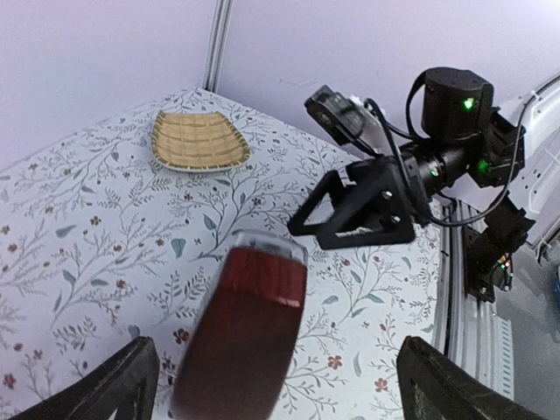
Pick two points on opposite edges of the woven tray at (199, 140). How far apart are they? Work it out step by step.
Real span ≈ 16.7 cm
Edge pixels: (151, 141), (247, 143)
Span in the image = √((247 − 151)² + (143 − 141)²) = 96 px
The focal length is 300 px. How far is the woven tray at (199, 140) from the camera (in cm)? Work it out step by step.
Depth = focal length × real span / span in the image = 300 × 16.7 / 96 = 52.2 cm
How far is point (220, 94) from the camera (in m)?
0.821
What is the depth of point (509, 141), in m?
0.244
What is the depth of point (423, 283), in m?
0.417
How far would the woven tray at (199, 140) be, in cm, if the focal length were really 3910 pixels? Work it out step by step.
Depth = focal length × real span / span in the image = 3910 × 16.7 / 96 = 680.2 cm
